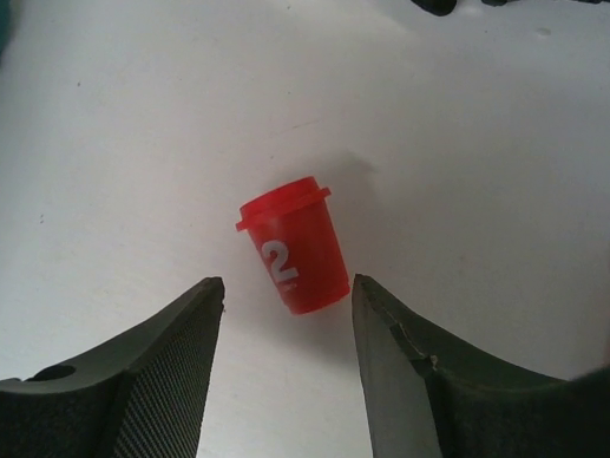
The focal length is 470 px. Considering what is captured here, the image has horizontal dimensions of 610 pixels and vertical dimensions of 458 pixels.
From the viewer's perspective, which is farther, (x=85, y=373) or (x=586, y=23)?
(x=586, y=23)

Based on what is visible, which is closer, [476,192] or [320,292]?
[320,292]

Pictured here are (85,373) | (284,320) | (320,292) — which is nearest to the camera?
(85,373)

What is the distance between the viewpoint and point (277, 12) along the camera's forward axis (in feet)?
0.650

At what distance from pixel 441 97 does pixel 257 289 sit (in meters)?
0.108

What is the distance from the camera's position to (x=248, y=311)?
0.182 m

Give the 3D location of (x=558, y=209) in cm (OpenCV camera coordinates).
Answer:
(10.0, -0.8, 18.5)

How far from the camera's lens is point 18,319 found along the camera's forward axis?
0.183m

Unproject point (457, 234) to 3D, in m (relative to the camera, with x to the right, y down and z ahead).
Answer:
(0.060, 0.002, 0.185)

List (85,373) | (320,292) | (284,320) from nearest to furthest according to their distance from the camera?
(85,373)
(320,292)
(284,320)

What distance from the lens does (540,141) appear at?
0.189m

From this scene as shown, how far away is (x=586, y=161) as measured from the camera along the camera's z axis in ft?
0.616

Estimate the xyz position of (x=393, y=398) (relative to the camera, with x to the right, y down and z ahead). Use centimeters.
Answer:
(1.7, 3.3, 9.1)

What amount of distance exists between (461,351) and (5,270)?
0.598 feet

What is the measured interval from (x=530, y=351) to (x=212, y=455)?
12.8cm

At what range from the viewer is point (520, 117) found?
0.625ft

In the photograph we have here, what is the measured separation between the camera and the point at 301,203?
0.509 ft

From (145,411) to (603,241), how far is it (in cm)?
18.1

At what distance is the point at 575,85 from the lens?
192mm

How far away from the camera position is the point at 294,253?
157 millimetres

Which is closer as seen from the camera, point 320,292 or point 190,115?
point 320,292

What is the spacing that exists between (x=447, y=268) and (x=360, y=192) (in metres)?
0.045

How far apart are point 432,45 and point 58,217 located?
171 mm
